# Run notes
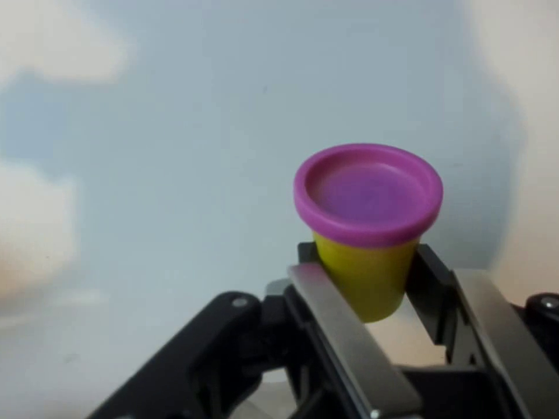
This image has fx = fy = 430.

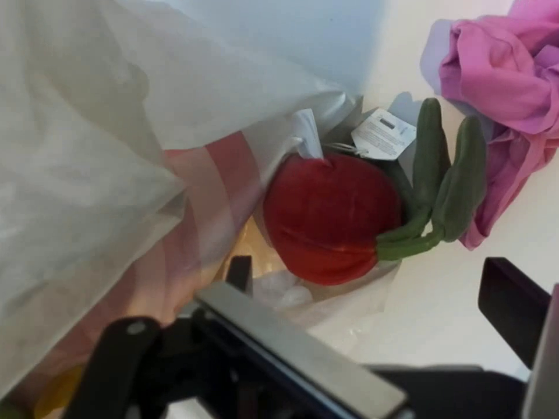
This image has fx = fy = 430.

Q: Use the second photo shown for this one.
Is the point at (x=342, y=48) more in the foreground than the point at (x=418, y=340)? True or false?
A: true
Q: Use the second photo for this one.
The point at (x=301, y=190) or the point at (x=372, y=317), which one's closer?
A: The point at (x=301, y=190) sits closer.
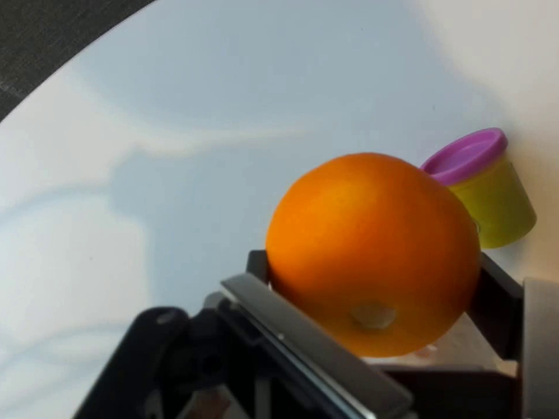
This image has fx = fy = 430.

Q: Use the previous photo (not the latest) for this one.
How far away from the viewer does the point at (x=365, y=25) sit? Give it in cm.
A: Estimated at 27.0 cm.
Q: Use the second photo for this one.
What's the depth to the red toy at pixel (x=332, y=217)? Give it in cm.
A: It's 25.0 cm away.
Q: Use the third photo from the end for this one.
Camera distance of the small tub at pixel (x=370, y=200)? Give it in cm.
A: Around 13.5 cm.
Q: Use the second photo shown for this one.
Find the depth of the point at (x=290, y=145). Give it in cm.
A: Estimated at 27.0 cm.
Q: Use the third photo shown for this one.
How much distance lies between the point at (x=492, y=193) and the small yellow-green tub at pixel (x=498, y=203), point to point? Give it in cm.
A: About 0.7 cm apart.
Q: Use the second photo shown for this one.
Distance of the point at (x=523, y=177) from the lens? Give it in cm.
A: The point at (x=523, y=177) sits about 29.9 cm away.
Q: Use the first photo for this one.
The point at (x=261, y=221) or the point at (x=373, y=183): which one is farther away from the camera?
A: The point at (x=261, y=221) is more distant.
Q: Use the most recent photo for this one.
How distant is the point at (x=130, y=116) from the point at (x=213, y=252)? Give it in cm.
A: ~10.2 cm
